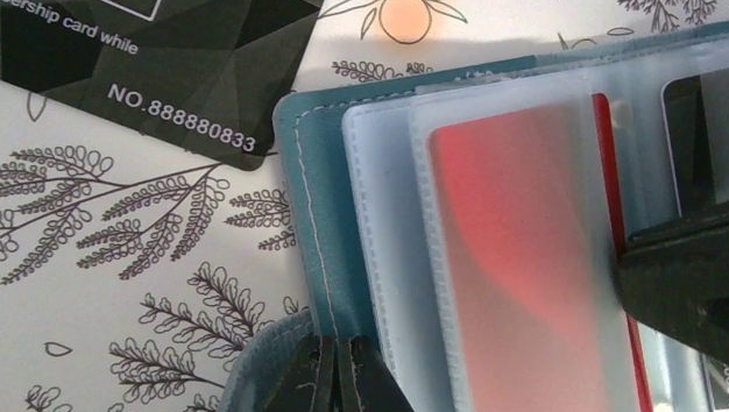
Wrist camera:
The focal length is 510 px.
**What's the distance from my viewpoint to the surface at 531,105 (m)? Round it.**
Looks like 0.10m.

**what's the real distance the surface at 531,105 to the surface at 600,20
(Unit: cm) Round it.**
My estimate is 4cm.

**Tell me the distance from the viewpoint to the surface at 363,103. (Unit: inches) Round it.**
It's about 4in away.

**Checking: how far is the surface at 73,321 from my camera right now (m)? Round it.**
About 0.09m.

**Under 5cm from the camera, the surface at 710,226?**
No.

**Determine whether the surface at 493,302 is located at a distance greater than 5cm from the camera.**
Yes.

